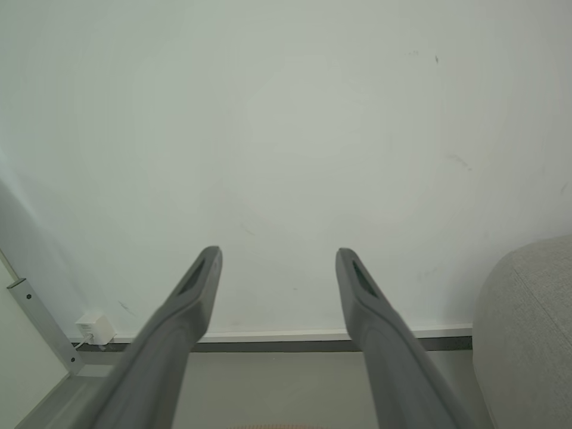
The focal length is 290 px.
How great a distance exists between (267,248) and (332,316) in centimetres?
23.4

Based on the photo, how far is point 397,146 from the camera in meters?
0.52

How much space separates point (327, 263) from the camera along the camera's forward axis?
0.64m

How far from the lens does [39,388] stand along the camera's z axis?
70.1 centimetres

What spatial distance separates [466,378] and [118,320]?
96.6 cm

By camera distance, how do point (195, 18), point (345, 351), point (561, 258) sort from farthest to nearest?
point (345, 351) > point (195, 18) > point (561, 258)

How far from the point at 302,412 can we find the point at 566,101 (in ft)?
2.40

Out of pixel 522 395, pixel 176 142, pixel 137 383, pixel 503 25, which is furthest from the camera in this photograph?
pixel 176 142

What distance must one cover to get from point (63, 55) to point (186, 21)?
0.29m

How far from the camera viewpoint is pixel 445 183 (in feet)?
1.72

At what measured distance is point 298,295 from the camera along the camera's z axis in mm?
695

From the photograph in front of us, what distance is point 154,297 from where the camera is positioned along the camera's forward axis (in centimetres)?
81.2

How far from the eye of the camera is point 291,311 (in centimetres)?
72.1

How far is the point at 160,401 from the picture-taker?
0.199 feet

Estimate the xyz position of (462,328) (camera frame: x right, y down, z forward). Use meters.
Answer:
(0.388, 0.251, 0.622)

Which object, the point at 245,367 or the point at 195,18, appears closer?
the point at 195,18

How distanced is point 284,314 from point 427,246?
14.75 inches

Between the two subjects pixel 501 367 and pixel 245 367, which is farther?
pixel 245 367

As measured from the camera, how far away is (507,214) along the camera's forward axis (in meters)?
0.52

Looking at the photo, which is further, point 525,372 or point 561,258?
point 561,258

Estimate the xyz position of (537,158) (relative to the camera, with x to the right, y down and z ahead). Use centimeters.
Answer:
(40.9, -9.1, 47.6)

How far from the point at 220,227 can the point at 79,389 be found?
68.1cm

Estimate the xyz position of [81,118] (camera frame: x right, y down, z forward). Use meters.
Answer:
(-0.446, -0.210, 0.639)
